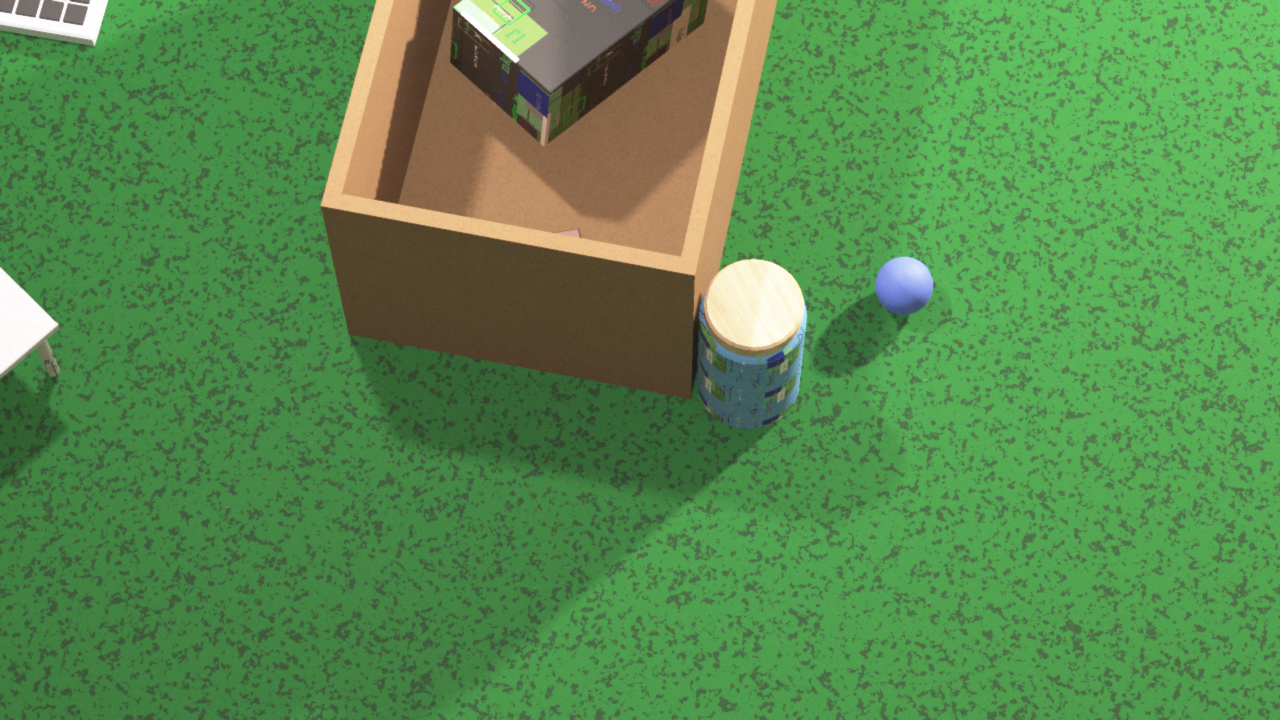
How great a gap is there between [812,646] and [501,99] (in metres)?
0.461

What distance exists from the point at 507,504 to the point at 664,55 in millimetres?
386

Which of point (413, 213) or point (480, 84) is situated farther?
point (480, 84)

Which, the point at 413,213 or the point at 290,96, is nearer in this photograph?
the point at 413,213

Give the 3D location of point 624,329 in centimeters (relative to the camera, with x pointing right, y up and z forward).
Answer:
(-1.1, 2.2, 226.8)

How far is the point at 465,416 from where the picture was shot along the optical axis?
2.357 meters

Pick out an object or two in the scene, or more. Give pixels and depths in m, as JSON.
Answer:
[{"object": "ball", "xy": [904, 285], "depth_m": 2.353}]

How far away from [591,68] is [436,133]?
0.181 metres

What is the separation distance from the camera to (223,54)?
247.6 centimetres

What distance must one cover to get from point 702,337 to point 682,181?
0.213 meters

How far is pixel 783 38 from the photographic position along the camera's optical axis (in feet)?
8.137

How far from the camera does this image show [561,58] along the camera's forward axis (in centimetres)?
230.5

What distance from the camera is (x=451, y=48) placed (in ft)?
7.755

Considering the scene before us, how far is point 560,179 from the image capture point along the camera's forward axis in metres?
2.430

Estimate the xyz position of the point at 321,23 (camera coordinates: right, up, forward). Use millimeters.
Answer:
(-248, 262, 2487)

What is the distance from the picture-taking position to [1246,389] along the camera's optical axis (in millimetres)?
2364

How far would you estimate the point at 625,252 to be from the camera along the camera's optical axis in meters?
2.166
